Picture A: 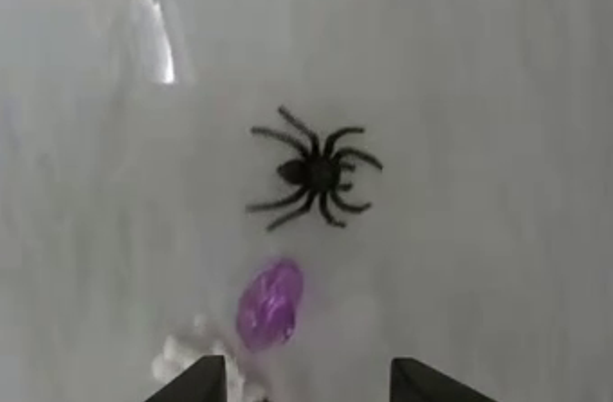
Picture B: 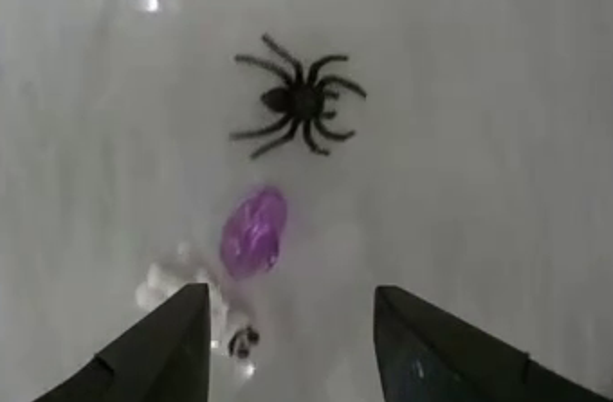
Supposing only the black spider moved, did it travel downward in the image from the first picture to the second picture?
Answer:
no
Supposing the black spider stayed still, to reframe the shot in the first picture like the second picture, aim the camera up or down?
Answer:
down
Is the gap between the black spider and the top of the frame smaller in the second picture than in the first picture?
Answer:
yes
